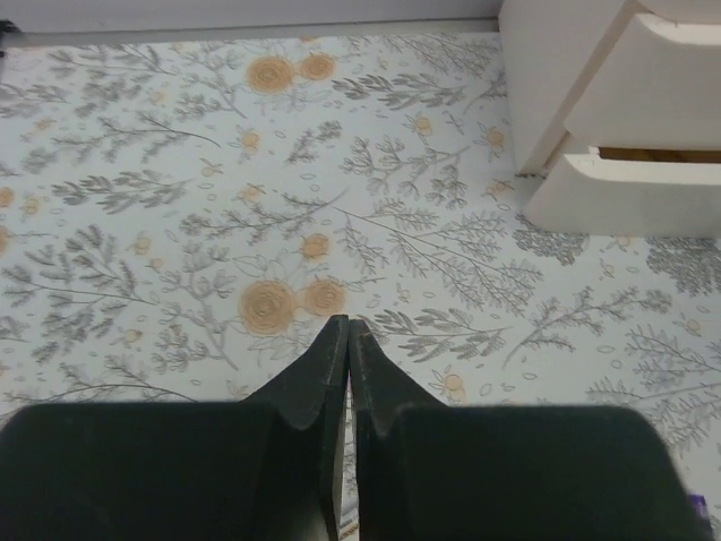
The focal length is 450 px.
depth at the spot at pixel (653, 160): 27.0 cm
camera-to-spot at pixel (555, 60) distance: 27.1 cm
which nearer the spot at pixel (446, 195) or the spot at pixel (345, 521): the spot at pixel (345, 521)
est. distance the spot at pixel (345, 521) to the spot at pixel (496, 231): 21.8 cm
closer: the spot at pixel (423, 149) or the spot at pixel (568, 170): the spot at pixel (568, 170)
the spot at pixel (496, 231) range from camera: 32.7 cm
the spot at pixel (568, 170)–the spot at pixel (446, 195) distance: 9.3 cm
